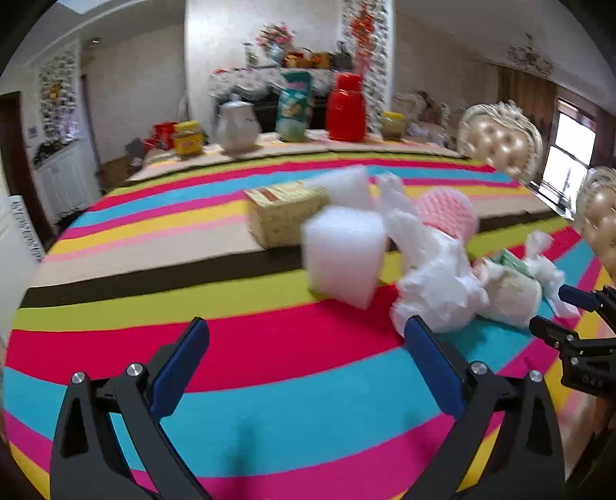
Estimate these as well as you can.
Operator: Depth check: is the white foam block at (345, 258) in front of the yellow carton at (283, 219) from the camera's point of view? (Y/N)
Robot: Y.
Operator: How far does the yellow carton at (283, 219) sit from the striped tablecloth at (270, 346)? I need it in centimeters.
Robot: 13.7
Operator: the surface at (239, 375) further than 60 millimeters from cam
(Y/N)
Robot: Y.
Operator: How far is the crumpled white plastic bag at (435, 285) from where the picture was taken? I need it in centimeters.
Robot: 14.1
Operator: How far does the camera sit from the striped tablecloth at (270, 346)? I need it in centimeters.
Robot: 17.0
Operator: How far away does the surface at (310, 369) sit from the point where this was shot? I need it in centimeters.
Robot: 15.6
